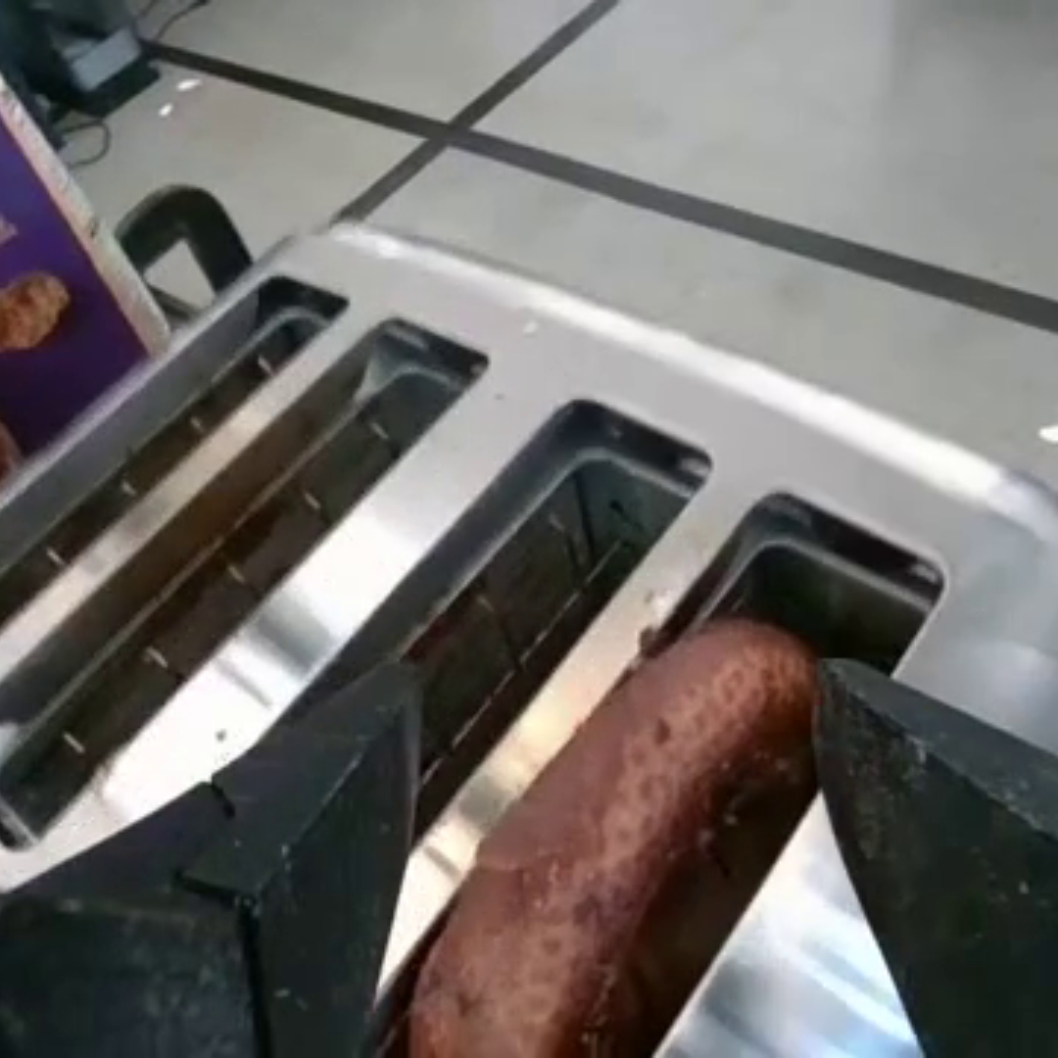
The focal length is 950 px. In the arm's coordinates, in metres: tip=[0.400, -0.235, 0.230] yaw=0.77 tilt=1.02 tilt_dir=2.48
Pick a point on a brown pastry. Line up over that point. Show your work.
Brown pastry: at (636, 794)
Where the gripper would land: (648, 807)
Offset right in the picture ≈ -0.001 m
Offset up in the picture ≈ 0.001 m
Picture right, in the arm's axes = (cos(yaw), sin(yaw)) = (cos(0.77), sin(0.77)) = (0.718, 0.696)
Picture up, in the arm's axes = (-sin(yaw), cos(yaw)) = (-0.696, 0.718)
Move = offset right · picture right + offset up · picture up = -0.001 · (0.718, 0.696) + 0.001 · (-0.696, 0.718) = (-0.001, 0.000) m
Goal = tip + move = (0.400, -0.235) + (-0.001, 0.000) = (0.399, -0.235) m
Distance to move = √((-0.001)² + 0.000²) = 0.001 m
Lined up to begin with (within 0.02 m)? 0.001 < 0.02, so yes
